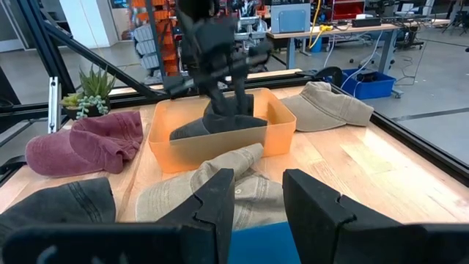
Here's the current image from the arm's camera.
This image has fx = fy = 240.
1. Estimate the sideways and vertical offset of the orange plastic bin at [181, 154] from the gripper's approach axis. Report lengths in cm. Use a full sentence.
Move the gripper 10.1 cm to the left and 11.4 cm down.
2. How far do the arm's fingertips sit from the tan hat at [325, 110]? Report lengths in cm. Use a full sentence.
The tan hat at [325, 110] sits 44.4 cm from the gripper's fingertips.
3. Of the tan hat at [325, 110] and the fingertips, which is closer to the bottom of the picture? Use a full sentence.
The fingertips are closer to the bottom edge than the tan hat at [325, 110].
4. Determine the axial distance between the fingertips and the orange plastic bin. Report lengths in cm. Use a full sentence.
In the pointing direction, the distance still to close between the jaws and the orange plastic bin is 26.1 cm.
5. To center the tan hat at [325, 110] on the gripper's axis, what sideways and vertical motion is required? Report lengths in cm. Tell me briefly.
You'd move 18.0 cm to the right and 7.6 cm down.
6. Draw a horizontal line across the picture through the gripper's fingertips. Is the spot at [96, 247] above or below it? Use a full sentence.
The spot at [96, 247] appears below the gripper's fingertips in the picture.
